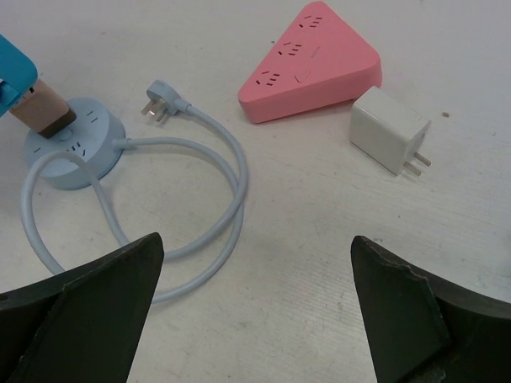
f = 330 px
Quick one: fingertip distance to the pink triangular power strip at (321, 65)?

8.7 inches.

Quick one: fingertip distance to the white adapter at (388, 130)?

6.3 inches.

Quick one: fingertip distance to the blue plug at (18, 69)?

9.7 inches.

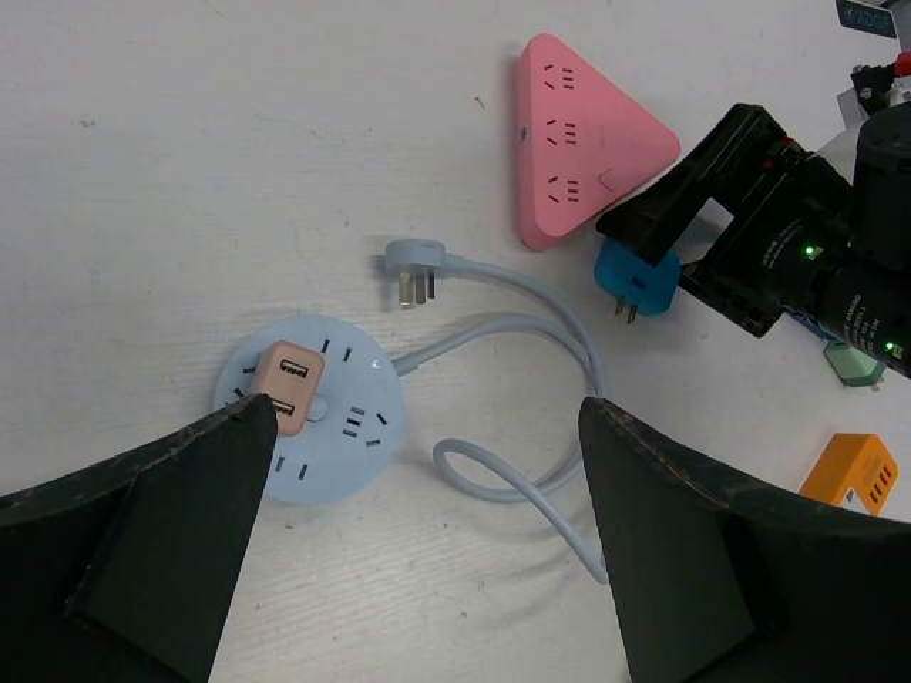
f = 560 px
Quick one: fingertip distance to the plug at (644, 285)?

12.4 inches.

